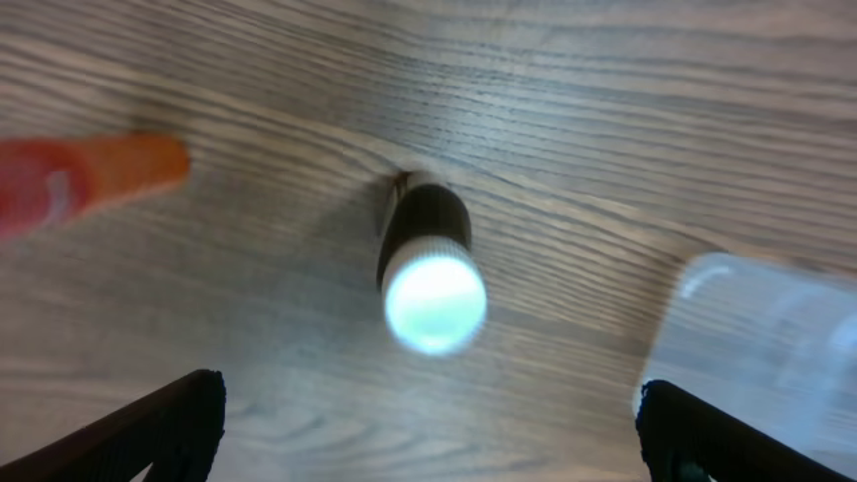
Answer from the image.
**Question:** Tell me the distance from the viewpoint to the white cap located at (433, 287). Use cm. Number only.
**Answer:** 11.9

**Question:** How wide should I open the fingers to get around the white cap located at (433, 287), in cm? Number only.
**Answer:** 2.8

